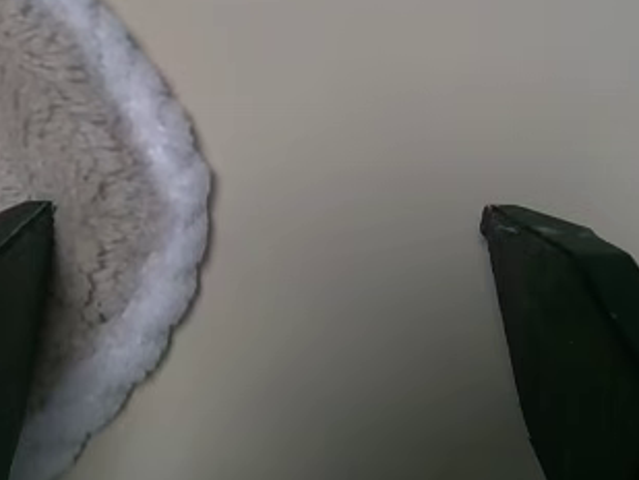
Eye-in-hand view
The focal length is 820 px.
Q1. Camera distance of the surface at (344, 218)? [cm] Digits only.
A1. 12.9

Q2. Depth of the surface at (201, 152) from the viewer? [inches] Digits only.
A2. 4.9

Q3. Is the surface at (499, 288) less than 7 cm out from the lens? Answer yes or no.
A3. no

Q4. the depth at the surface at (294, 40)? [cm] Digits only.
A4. 13.4

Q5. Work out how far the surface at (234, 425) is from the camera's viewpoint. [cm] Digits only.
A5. 11.8

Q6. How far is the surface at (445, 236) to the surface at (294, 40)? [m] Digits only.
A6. 0.040

